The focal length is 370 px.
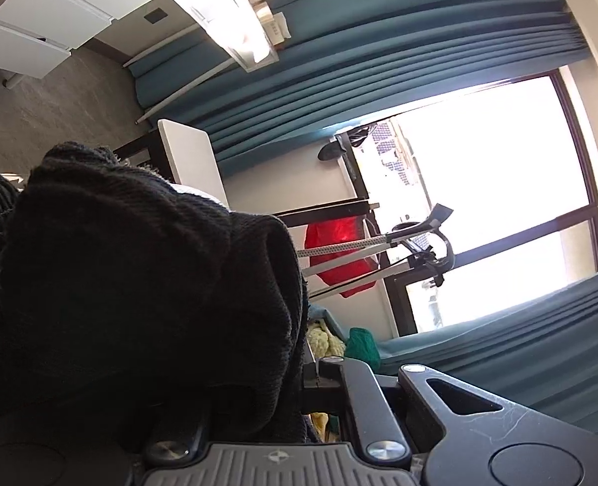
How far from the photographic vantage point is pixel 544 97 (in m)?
1.71

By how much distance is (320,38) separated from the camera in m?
1.59

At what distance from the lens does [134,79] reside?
1.72 meters

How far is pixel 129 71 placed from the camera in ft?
5.55

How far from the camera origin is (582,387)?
159.8 centimetres

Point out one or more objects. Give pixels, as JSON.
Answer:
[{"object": "black knit garment", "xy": [116, 285]}]

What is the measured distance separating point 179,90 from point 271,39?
0.52 m

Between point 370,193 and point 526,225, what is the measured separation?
908mm

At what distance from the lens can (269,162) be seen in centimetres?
179.1

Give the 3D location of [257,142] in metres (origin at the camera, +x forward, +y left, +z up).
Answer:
(1.667, 0.187, 0.463)

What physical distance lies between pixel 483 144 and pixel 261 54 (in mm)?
1249

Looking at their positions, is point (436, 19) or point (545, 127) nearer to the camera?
point (436, 19)

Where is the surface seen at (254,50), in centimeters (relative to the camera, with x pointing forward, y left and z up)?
(136.5, 17.1, 78.4)

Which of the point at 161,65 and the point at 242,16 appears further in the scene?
the point at 161,65

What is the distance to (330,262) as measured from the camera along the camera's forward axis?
1353mm

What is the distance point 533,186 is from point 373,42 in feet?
3.80

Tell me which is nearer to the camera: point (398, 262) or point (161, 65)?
point (398, 262)

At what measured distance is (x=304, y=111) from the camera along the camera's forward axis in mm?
1643
